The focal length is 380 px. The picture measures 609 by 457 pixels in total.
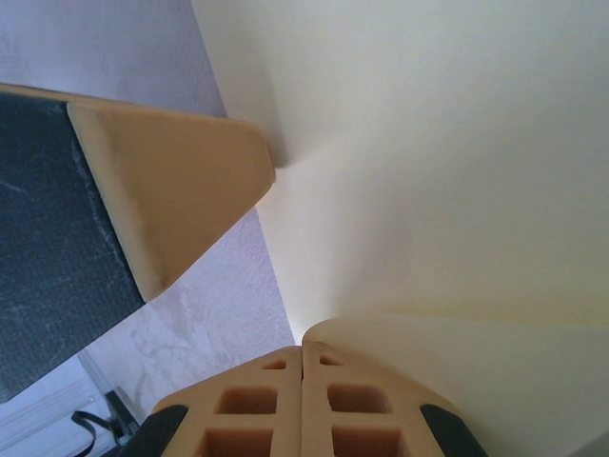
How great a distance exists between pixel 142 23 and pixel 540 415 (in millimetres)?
150

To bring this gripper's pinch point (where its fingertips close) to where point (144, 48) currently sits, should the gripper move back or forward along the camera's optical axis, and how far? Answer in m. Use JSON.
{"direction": "forward", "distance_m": 0.035}

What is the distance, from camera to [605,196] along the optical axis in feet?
0.16

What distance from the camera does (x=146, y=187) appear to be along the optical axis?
63 millimetres

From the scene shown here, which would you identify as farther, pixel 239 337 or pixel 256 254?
pixel 239 337

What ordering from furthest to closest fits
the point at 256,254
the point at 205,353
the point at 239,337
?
the point at 205,353 > the point at 239,337 > the point at 256,254

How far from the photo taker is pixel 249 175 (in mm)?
82

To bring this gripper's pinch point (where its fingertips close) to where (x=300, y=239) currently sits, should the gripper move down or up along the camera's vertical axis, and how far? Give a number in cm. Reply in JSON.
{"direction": "up", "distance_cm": 3.0}

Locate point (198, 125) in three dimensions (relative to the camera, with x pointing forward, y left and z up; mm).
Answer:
(71, 20, 19)

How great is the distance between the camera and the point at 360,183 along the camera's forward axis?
7.8 cm

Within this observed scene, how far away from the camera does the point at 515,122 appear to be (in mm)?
54

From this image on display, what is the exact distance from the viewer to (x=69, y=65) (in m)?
0.19

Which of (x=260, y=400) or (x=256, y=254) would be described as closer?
(x=260, y=400)

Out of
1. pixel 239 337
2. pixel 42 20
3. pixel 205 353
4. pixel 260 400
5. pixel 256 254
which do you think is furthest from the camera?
pixel 42 20

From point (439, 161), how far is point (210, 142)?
43mm

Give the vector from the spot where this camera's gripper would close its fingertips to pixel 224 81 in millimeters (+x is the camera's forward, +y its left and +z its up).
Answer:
(8, 22, 73)

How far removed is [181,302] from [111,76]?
103mm

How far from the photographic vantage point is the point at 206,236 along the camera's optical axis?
73 mm

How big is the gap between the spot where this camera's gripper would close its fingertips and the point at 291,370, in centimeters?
1.9

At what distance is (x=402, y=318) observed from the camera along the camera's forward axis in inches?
3.12

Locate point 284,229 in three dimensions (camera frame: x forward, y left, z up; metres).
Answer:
(0.102, 0.005, -0.001)

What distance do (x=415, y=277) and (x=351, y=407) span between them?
0.03 metres

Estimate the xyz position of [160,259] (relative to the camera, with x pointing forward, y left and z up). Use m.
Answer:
(0.065, 0.025, -0.006)

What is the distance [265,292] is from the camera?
0.389ft

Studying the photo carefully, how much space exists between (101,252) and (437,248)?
59 millimetres

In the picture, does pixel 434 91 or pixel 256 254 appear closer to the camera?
pixel 434 91
